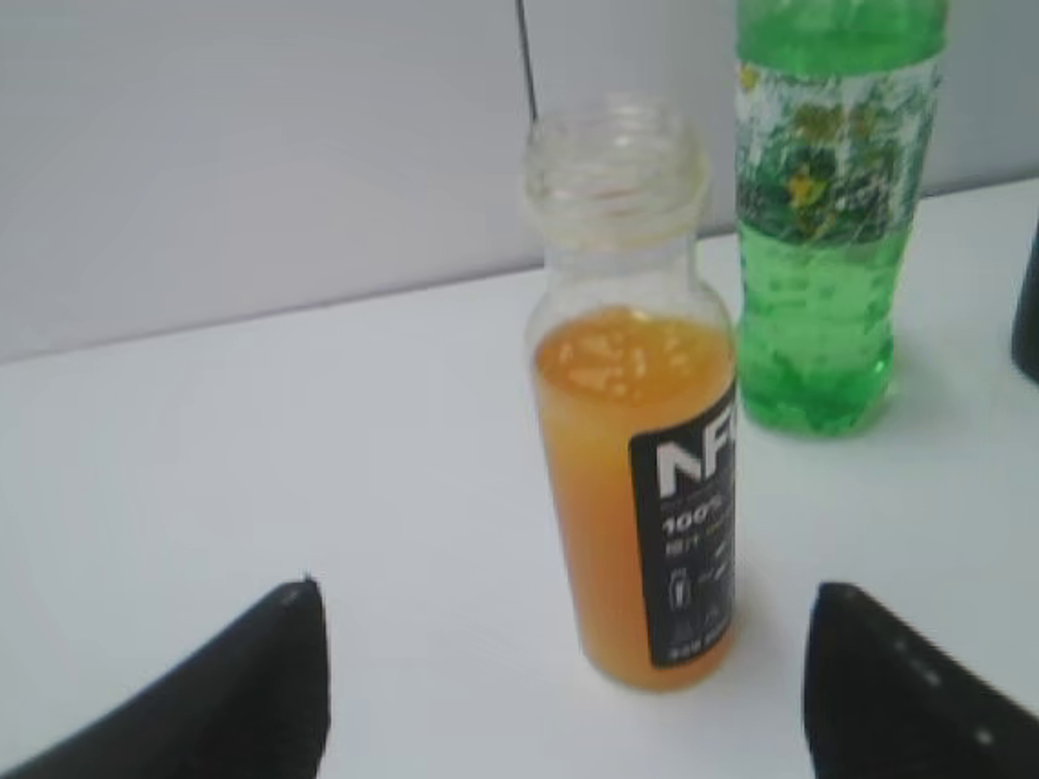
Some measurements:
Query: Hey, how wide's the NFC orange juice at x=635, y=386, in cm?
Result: Best guess: 4.9 centimetres.
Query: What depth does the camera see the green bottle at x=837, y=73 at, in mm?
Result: About 273 millimetres from the camera.
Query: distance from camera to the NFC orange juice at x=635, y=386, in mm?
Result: I'd estimate 212 millimetres.
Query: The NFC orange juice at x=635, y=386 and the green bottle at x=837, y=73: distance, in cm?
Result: They're about 13.2 centimetres apart.
